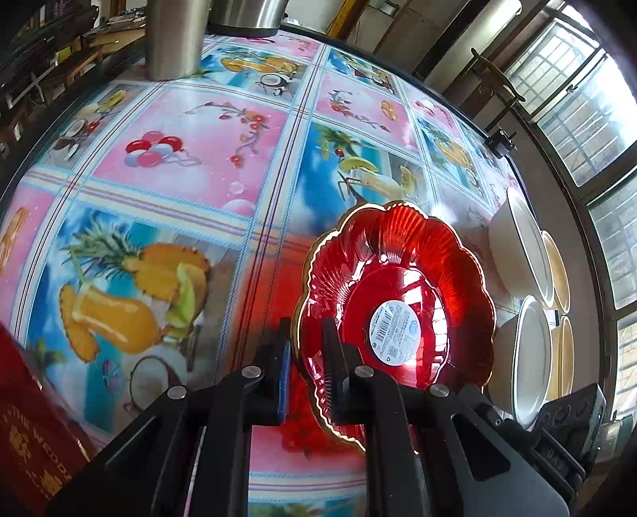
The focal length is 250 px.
Input: i need the depth for the white round label seen at (392, 330)
[inches]
Output: It's about 5.8 inches away.
Input: Looking at this photo, what's the depth of point (352, 441) in inches?
Output: It's 3.5 inches away.
Input: is point (403, 329) nearer to camera compared to point (167, 245)
Output: No
Input: If you stretched a string from the white round label seen at (392, 330) straight to point (391, 122), how long would it be in inches?
Output: About 9.6 inches, straight-line.
Input: Work out how far point (167, 245) is from point (337, 168). [inches]
Output: Straight line: 5.4 inches.
